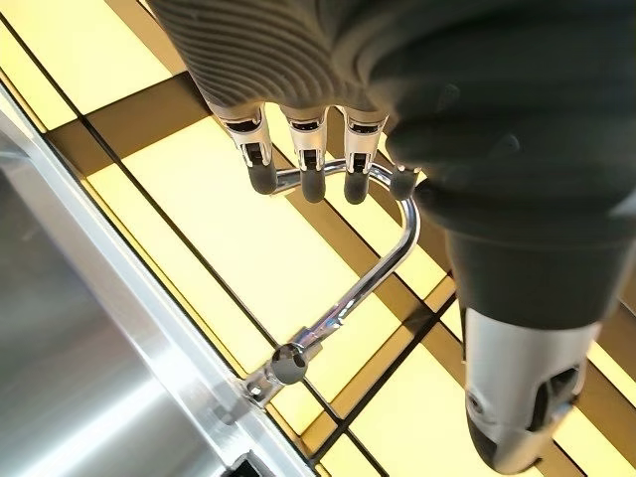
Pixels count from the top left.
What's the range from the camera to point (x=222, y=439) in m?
0.357 m
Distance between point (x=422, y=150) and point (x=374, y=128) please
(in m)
0.098 m
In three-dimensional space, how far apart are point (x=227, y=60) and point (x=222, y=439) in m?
0.393 m
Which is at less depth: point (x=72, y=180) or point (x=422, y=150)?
point (x=422, y=150)
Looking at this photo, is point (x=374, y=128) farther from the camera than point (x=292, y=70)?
yes
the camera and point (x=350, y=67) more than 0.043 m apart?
yes
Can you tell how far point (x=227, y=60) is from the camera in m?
0.075 m
